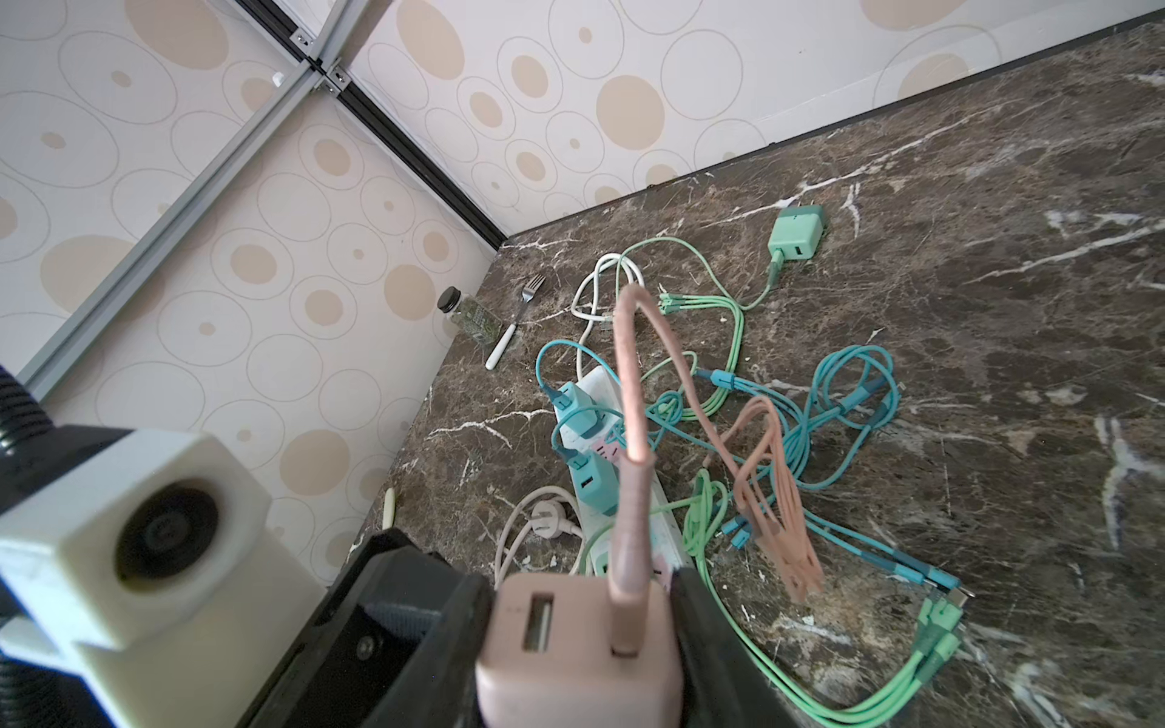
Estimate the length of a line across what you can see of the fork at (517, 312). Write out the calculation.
Physical size ~ 17.9 cm
Edge pixels: (486, 366), (540, 274)
Apparent size = sqrt((540 - 486)**2 + (366 - 274)**2) = 107 px
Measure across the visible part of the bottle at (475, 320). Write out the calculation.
Physical size ~ 11.4 cm
Edge pixels: (443, 293), (497, 339)
Apparent size = sqrt((497 - 443)**2 + (339 - 293)**2) = 71 px
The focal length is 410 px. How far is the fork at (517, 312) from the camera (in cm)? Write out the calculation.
Distance from the camera = focal length * physical size / apparent size = 410 * 17.9 / 107 = 68.6 cm
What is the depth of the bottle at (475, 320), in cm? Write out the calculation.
Distance from the camera = focal length * physical size / apparent size = 410 * 11.4 / 71 = 65.8 cm
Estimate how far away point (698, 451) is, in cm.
38.1
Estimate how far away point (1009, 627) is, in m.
0.22
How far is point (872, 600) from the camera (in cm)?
25.9
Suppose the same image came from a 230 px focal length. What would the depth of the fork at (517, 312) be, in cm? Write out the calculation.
Distance from the camera = focal length * physical size / apparent size = 230 * 17.9 / 107 = 38.5 cm
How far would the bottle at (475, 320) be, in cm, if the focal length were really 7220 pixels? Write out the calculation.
Distance from the camera = focal length * physical size / apparent size = 7220 * 11.4 / 71 = 1159.3 cm
